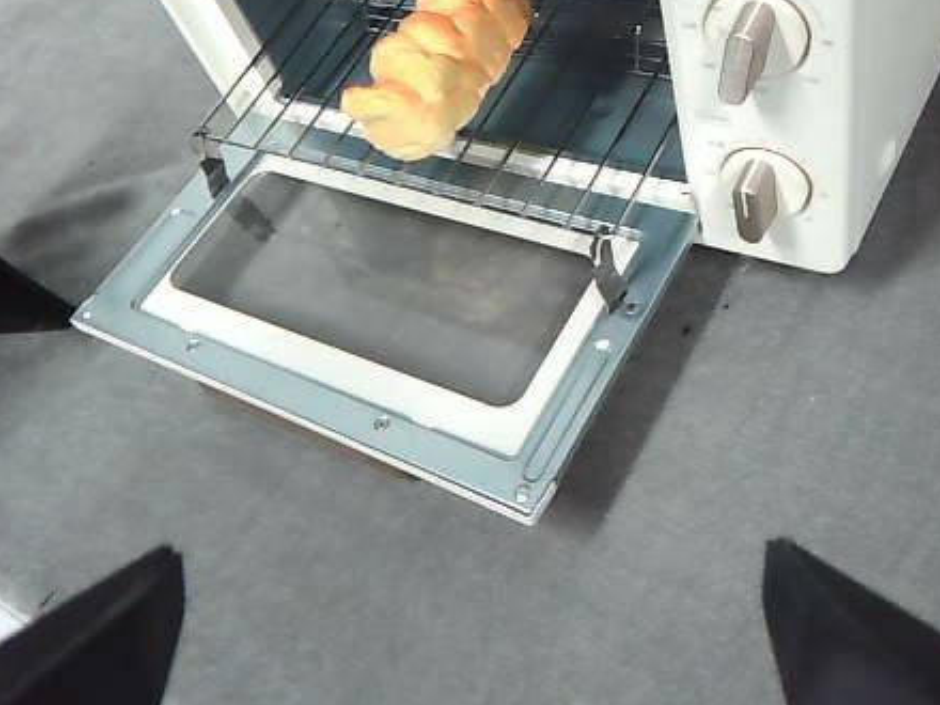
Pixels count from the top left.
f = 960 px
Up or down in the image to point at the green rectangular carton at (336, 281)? Not in view.
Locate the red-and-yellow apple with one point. Not in frame.
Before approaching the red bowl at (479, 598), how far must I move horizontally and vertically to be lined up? No red bowl in this image.
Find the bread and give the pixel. (436, 52)
